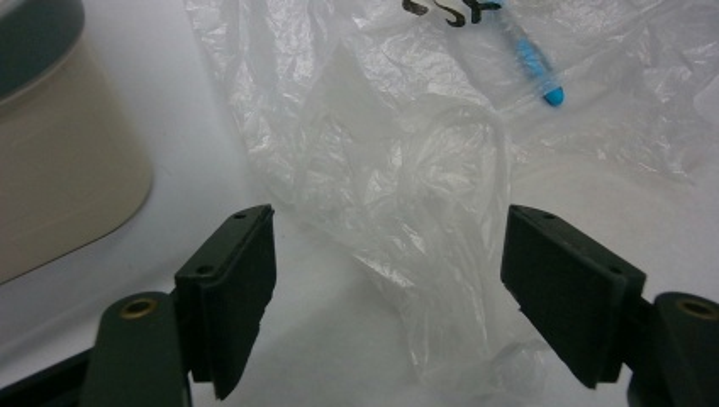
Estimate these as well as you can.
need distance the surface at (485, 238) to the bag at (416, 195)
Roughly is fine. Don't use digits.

Thirty-four millimetres.

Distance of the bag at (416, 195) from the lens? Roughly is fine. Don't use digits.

One hundred sixty-two millimetres.

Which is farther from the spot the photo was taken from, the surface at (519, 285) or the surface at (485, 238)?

The surface at (485, 238).

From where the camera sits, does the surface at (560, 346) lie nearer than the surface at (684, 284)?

Yep.

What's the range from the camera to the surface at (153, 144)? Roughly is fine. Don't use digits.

One hundred seventy-six millimetres.

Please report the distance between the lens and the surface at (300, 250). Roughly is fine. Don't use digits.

One hundred fifty-three millimetres.

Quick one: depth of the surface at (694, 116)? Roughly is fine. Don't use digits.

Two hundred ten millimetres.

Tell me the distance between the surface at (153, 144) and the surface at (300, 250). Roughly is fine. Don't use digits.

Ninety-one millimetres.

